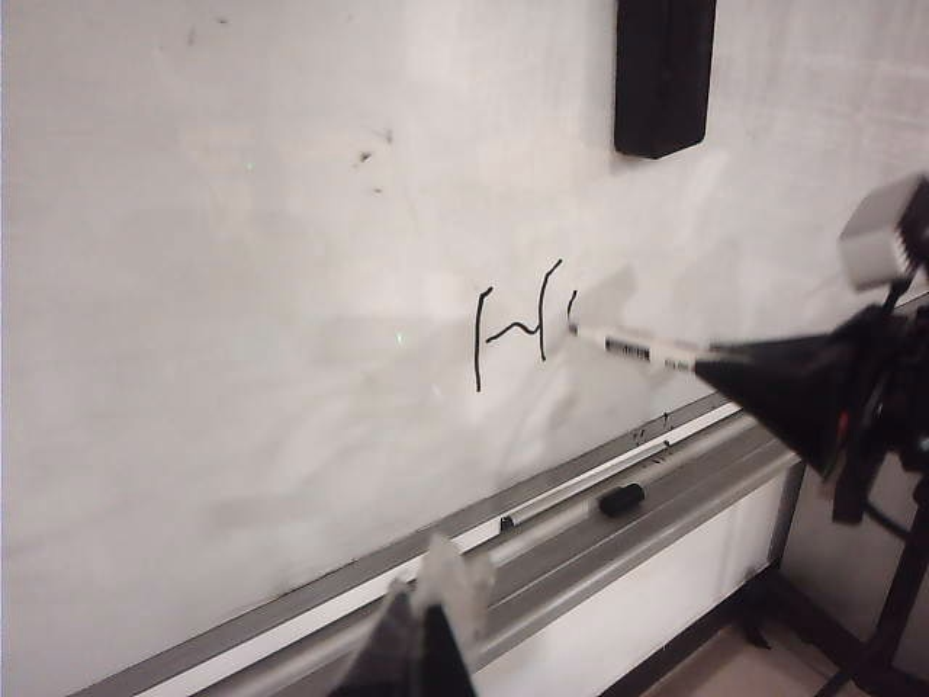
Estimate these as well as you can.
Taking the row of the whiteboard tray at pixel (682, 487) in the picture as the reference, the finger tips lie below it.
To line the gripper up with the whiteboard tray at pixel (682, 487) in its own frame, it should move 16.8 centimetres to the right and 14.8 centimetres down.
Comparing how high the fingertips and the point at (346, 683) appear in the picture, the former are higher.
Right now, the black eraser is 29.0 centimetres from the gripper tips.
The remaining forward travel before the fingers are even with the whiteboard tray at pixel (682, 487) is 25.6 centimetres.
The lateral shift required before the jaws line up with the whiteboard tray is 16.8 centimetres to the right.
